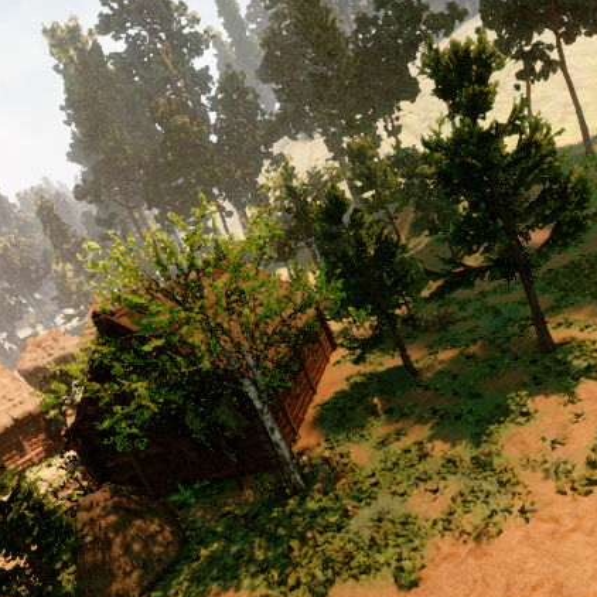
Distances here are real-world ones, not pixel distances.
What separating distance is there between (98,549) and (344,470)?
799 centimetres

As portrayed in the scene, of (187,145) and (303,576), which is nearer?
(303,576)

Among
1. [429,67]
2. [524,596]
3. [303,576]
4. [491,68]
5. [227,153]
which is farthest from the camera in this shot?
[227,153]

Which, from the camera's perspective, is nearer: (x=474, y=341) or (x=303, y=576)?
(x=303, y=576)

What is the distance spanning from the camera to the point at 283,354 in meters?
20.3

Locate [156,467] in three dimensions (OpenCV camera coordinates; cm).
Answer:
(-570, 702, 1944)

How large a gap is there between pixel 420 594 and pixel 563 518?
390 centimetres

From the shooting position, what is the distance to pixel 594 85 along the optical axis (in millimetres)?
62273

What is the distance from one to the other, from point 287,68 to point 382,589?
7130cm

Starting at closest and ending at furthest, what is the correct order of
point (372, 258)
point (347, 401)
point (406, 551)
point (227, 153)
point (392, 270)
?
point (406, 551)
point (372, 258)
point (347, 401)
point (392, 270)
point (227, 153)

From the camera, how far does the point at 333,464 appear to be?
50.9 ft

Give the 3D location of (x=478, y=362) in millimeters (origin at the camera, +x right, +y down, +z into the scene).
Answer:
(7465, 2656, 17655)

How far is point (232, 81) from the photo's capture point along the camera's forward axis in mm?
76101

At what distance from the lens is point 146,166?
255 ft

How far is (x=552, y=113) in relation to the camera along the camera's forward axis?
207ft

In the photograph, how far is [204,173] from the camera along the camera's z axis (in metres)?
72.1

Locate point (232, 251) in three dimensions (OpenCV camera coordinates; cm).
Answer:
(-166, -125, 1257)

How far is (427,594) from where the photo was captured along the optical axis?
995cm

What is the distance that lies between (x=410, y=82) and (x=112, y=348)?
61389mm

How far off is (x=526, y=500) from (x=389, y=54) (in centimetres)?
6078

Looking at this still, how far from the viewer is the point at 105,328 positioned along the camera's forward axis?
17.4 meters

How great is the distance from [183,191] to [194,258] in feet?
215

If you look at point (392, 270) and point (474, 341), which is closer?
point (474, 341)
